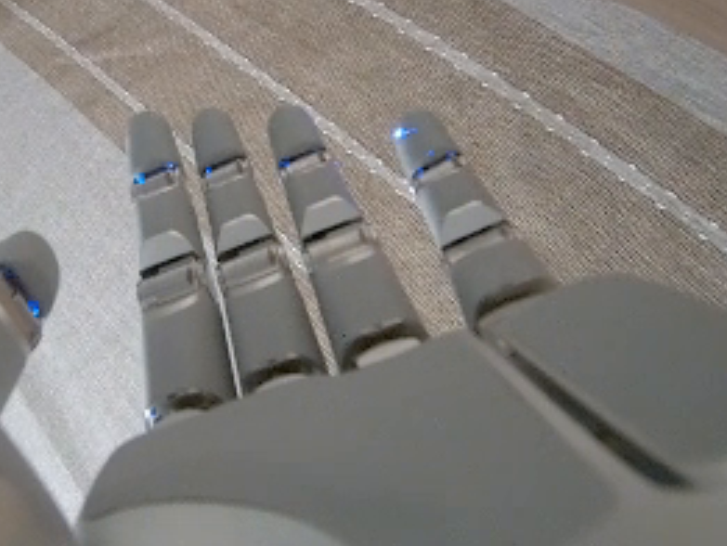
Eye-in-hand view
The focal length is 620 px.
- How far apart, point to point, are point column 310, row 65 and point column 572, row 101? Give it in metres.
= 0.225
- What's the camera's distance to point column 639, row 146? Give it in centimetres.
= 53.5
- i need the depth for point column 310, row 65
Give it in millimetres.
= 618
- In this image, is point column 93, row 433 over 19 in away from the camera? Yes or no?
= yes
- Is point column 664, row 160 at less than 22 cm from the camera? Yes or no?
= no
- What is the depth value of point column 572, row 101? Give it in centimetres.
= 54.9
